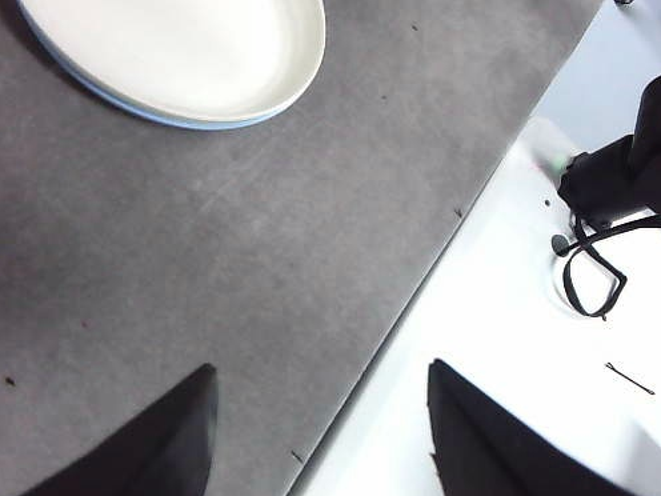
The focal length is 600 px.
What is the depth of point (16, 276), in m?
0.31
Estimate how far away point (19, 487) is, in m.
0.29
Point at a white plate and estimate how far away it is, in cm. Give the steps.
Location: (185, 16)
Opposite edges: (28, 21), (324, 21)
Span in the image = 324 - 28 = 296 px
Physical span ≈ 19.2 cm
Distance = focal length × physical span / span in the image = 600 × 19.2 / 296 = 38.9 cm
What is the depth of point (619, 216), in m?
0.48
